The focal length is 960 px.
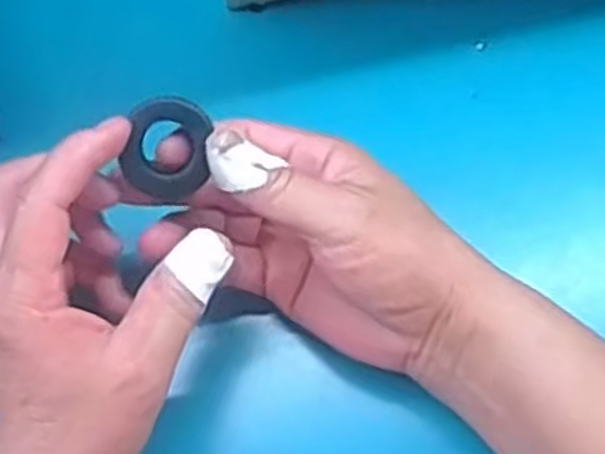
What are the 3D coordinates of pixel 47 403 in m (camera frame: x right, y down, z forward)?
(-0.088, 0.061, 0.329)

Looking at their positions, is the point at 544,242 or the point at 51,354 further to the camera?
the point at 544,242

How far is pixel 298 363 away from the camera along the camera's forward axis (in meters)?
0.420

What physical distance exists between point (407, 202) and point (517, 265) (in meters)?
0.088

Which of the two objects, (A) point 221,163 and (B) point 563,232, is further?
(B) point 563,232

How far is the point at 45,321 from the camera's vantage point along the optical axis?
1.071 feet

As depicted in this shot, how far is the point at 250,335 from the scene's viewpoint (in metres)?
0.425

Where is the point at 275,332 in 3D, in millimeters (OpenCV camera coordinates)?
(-12, 46, 424)

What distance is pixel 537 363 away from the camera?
1.153 ft

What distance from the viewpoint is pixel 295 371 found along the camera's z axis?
42.0cm

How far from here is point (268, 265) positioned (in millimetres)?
397

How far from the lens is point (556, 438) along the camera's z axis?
1.149 feet

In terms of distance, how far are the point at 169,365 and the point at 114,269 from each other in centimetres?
6.2

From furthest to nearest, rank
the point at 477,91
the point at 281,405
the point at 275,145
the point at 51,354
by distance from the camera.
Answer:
the point at 477,91 > the point at 281,405 > the point at 275,145 > the point at 51,354

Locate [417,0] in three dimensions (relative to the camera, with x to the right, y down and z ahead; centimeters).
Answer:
(5.7, -11.1, 47.2)

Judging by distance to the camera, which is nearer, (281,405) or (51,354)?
(51,354)

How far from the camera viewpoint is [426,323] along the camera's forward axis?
14.15 inches

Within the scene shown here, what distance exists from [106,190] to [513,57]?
213 millimetres

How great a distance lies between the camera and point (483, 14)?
46.9 cm

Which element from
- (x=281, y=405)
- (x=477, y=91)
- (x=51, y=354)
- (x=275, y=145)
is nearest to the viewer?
(x=51, y=354)

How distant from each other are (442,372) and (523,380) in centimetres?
3.1

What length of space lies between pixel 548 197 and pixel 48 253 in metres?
0.230

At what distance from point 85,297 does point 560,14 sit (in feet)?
0.861
